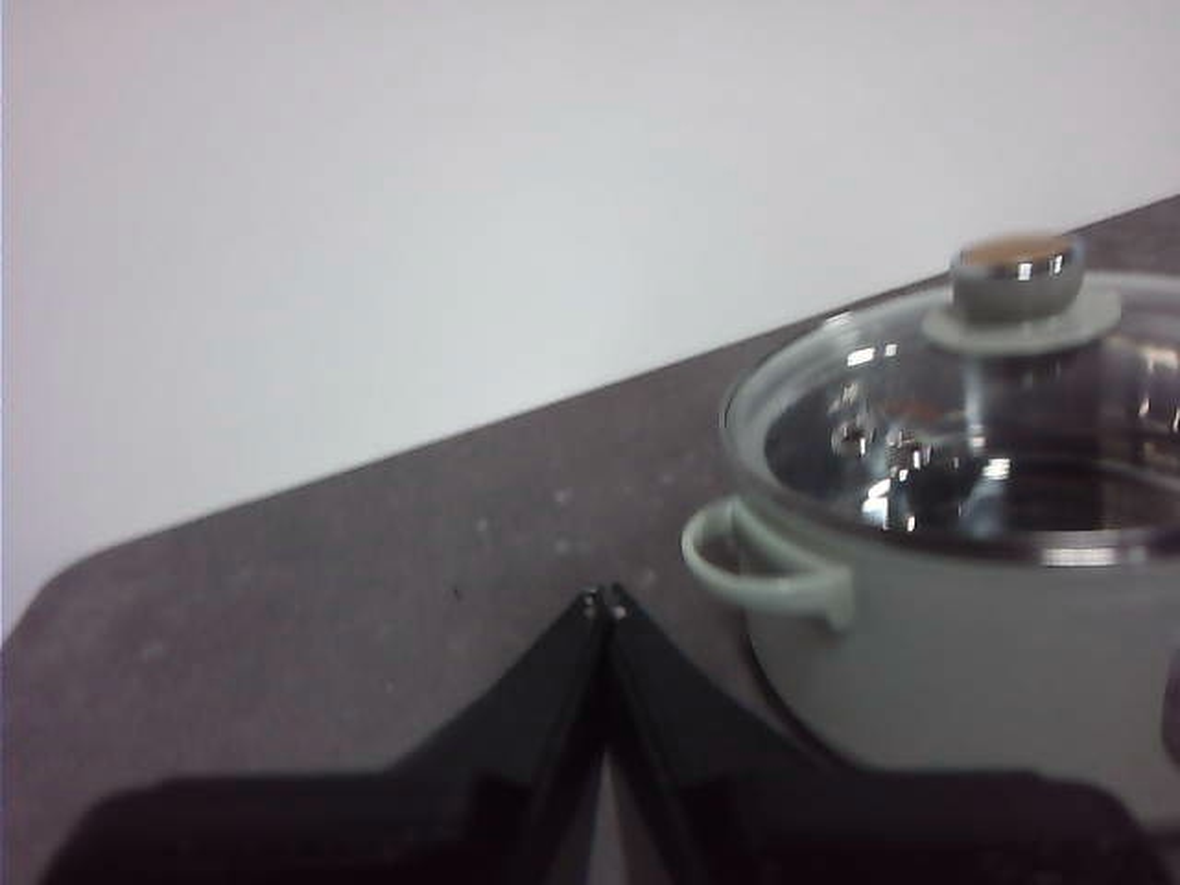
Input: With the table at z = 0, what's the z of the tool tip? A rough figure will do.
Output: 23 cm
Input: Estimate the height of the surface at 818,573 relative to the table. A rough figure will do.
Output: 12 cm
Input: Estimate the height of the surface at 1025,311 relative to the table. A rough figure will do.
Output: 18 cm
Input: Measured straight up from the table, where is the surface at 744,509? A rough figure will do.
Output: 13 cm
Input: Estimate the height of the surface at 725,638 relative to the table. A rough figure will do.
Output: 0 cm
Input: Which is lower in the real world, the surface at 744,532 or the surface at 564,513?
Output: the surface at 564,513
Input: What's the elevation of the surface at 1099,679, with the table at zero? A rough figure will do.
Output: 10 cm
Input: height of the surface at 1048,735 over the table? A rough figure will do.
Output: 8 cm
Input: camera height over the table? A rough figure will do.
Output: 31 cm
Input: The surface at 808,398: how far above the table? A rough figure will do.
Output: 13 cm
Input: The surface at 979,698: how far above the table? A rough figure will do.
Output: 9 cm
